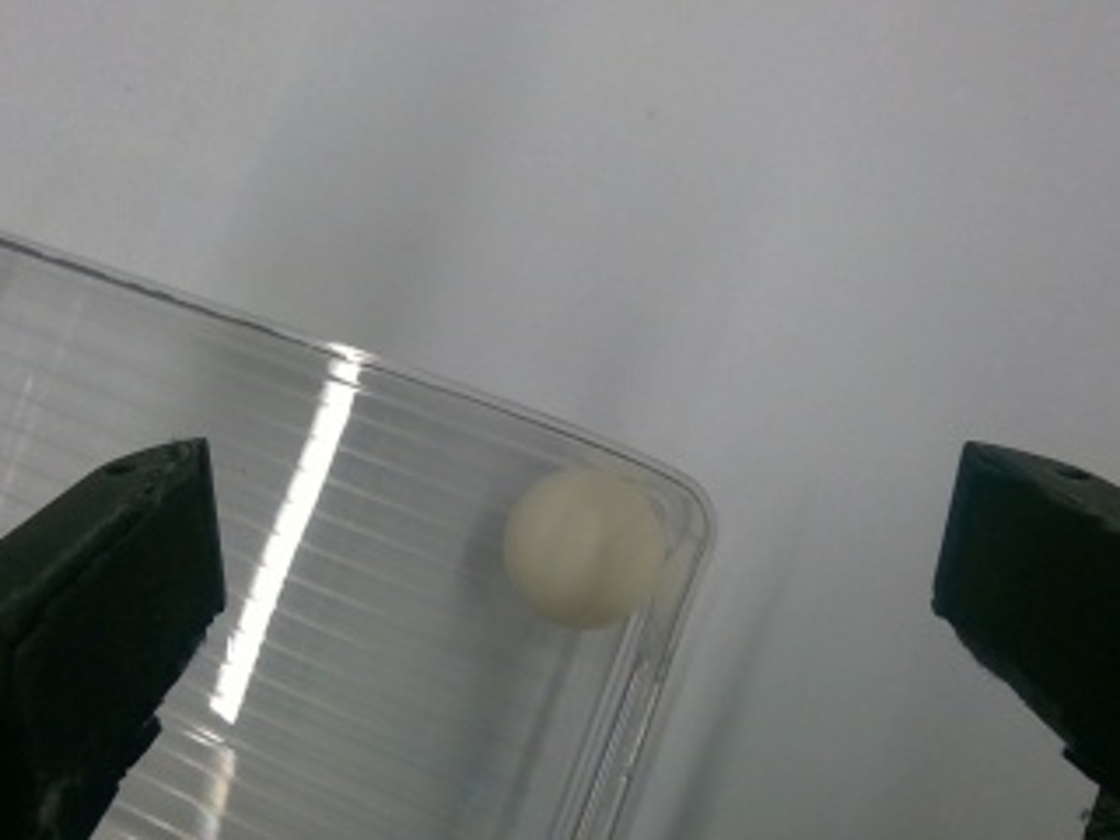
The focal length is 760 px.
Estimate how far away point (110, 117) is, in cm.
25.6
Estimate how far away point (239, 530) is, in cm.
23.7
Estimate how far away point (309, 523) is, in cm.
23.4
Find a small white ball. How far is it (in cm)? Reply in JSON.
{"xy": [582, 540], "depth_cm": 22.0}
